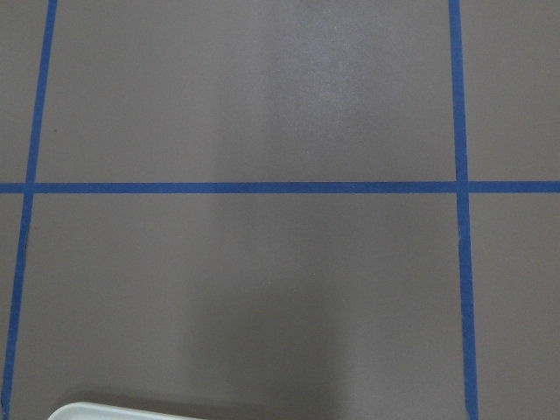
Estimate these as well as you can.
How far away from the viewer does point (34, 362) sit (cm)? 37cm.
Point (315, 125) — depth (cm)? 37cm.
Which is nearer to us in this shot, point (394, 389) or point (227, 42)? Point (394, 389).
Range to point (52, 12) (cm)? 42cm.
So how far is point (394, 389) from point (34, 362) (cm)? 32cm.
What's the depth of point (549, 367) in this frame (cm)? 32cm.
